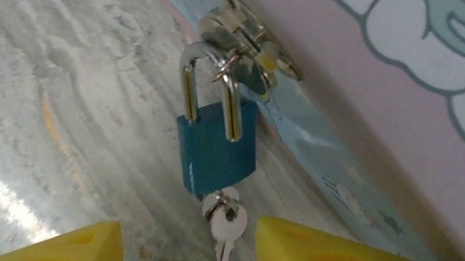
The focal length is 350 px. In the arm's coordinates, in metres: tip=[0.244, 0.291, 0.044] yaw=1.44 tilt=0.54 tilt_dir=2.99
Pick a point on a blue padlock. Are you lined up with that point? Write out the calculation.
Blue padlock: at (216, 133)
Going straight down, the gripper lands at: (187, 214)
Gap right in the image ≈ 0.009 m
Gap up in the image ≈ 0.027 m
Image right, in the arm's axes = (cos(yaw), sin(yaw)) = (cos(1.44), sin(1.44)) = (0.130, 0.991)
Image up, in the arm's axes = (-sin(yaw), cos(yaw)) = (-0.991, 0.130)
Move = gap right × image right + gap up × image up = 0.009 × (0.130, 0.991) + 0.027 × (-0.991, 0.130) = (-0.026, 0.012) m
Target = tip + move = (0.244, 0.291) + (-0.026, 0.012) = (0.218, 0.303) m
Length of the move = √((-0.026)² + 0.012²) = 0.029 m
Lined up (within 0.02 m)? 0.029 ≥ 0.02, so no
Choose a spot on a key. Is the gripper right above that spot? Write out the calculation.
Key: at (226, 231)
Going straight down, the gripper lands at: (187, 214)
Gap right in the image ≈ 0.013 m
Gap up in the image ≈ -0.005 m
Image right, in the arm's axes = (cos(yaw), sin(yaw)) = (cos(1.44), sin(1.44)) = (0.130, 0.991)
Image up, in the arm's axes = (-sin(yaw), cos(yaw)) = (-0.991, 0.130)
Move = gap right × image right + gap up × image up = 0.013 × (0.130, 0.991) + (-0.005) × (-0.991, 0.130) = (0.007, 0.012) m
Target = tip + move = (0.244, 0.291) + (0.007, 0.012) = (0.251, 0.303) m
Length of the move = √(0.007² + 0.012²) = 0.014 m
Lined up (within 0.02 m)? 0.014 < 0.02, so yes
